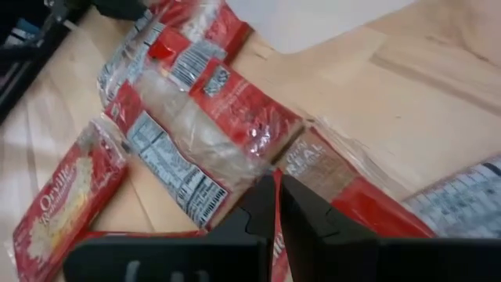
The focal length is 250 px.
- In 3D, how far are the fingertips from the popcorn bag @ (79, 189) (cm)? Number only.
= 24.2
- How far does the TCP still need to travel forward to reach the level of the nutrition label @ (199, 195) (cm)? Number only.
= 4.5
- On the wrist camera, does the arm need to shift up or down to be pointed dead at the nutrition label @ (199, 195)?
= down
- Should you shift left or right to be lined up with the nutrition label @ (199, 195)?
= left
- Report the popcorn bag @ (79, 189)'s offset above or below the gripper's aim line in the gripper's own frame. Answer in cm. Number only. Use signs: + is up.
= -7.9
